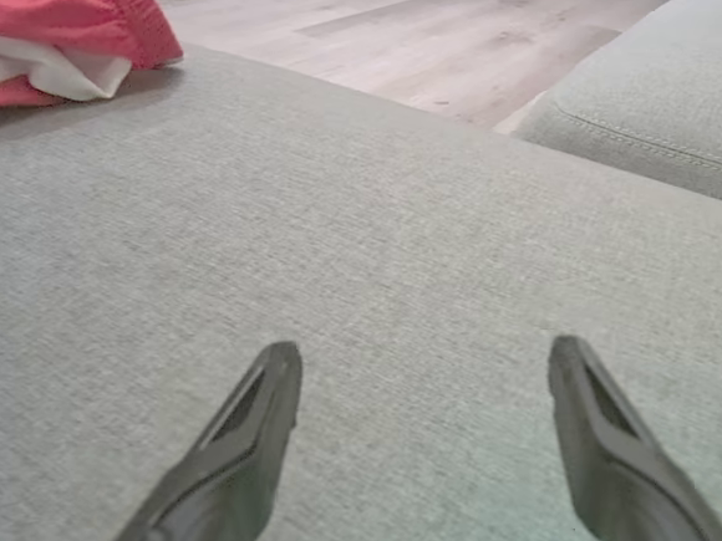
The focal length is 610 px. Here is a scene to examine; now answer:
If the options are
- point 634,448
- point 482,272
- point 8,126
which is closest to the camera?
point 634,448

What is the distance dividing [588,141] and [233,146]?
12.56 inches

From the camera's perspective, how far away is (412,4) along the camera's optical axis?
213.8 cm

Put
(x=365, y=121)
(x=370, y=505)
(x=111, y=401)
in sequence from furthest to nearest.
(x=365, y=121), (x=111, y=401), (x=370, y=505)

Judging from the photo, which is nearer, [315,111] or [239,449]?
[239,449]

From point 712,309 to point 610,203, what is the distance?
0.082 m

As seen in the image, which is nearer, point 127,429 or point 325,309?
point 127,429

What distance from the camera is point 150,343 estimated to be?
0.173 m

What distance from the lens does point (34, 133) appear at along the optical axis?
279 mm

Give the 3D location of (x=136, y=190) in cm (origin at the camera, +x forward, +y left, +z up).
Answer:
(24.1, 8.4, 2.9)

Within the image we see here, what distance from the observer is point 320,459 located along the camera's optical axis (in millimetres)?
143

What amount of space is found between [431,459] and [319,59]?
157.5 cm

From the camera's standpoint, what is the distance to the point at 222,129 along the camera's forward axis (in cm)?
29.5

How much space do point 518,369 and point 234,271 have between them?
0.310 feet

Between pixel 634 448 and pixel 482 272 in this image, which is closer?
pixel 634 448

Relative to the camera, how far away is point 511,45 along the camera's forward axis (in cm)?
182.4

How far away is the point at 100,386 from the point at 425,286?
9.7 cm

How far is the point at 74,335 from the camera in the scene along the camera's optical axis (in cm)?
17.6

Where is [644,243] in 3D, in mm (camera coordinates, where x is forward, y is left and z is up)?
(234, -112, 11)

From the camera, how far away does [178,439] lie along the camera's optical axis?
0.485 ft

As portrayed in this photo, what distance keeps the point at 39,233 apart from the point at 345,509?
147 millimetres

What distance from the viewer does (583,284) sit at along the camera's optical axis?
20.4 cm

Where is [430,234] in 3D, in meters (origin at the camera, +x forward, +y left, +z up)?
(0.224, -0.026, 0.013)
